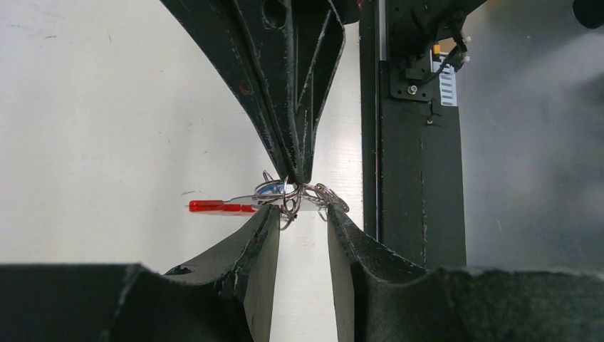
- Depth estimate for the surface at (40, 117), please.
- Approx. 37.5 cm
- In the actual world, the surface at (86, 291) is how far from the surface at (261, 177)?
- Approx. 38.0 cm
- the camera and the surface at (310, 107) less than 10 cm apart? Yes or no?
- No
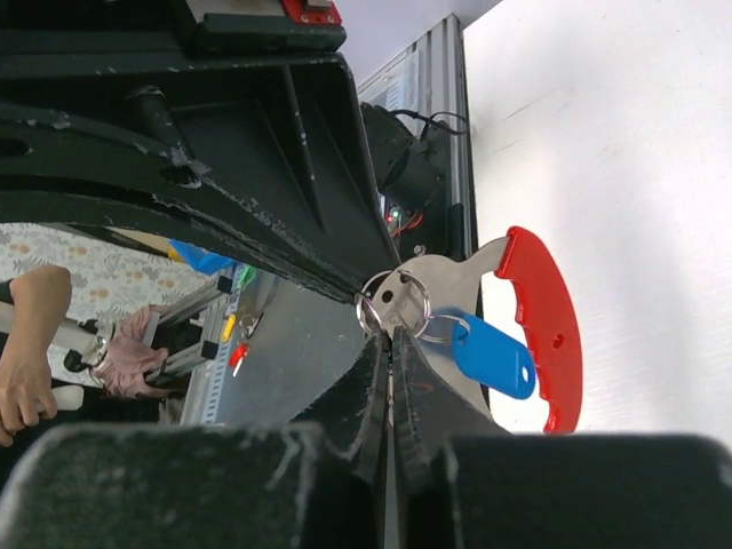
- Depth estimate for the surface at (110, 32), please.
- Approx. 11.4 cm
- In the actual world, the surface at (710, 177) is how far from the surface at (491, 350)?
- Approx. 28.8 cm
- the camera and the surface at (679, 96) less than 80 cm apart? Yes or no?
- Yes
